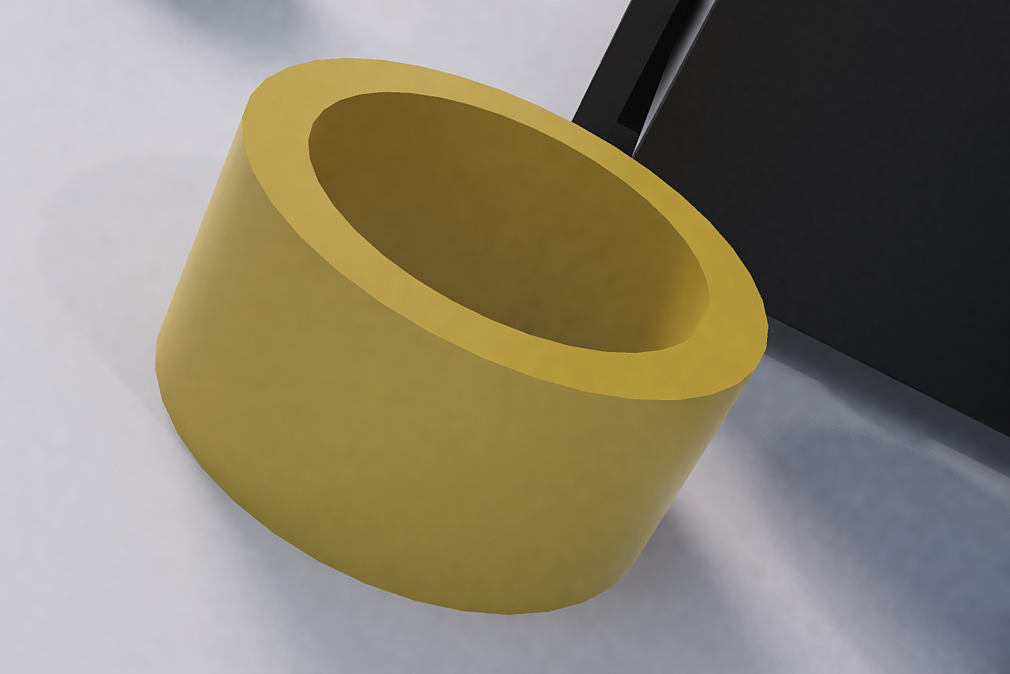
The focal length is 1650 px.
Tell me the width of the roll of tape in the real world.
9.3 centimetres
